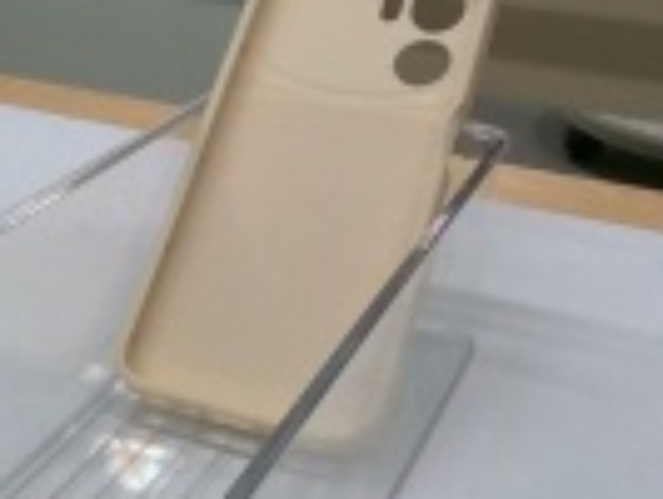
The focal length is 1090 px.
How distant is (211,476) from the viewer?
0.288m

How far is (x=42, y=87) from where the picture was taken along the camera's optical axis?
2.134 feet

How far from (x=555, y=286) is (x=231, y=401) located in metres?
0.145

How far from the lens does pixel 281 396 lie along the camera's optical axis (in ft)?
1.009

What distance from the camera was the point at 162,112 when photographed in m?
0.613

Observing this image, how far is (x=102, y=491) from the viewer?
0.279 m

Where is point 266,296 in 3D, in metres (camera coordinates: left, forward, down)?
(0.020, 0.319, 0.014)

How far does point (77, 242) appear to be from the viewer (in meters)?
0.295

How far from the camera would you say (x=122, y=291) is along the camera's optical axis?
0.326 m

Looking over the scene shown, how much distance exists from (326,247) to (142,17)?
55.88 inches

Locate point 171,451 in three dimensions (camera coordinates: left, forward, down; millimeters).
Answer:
(44, 297, 55)

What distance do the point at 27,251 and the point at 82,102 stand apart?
0.369 meters

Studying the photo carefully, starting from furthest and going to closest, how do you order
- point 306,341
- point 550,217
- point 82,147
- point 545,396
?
point 82,147 → point 550,217 → point 545,396 → point 306,341

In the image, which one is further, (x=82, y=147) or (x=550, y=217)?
(x=82, y=147)

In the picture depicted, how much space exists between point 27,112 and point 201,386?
282mm

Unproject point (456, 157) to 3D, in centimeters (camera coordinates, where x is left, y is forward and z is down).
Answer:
(-3.6, 33.1, -2.8)

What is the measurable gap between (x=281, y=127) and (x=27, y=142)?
8.13 inches

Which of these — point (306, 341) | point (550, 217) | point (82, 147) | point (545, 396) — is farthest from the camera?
point (82, 147)

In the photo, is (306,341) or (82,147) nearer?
(306,341)

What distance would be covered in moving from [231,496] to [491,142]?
7.07 inches

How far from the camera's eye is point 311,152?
0.339m

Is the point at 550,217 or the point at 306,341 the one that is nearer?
the point at 306,341

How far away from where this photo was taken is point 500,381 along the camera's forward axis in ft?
1.122
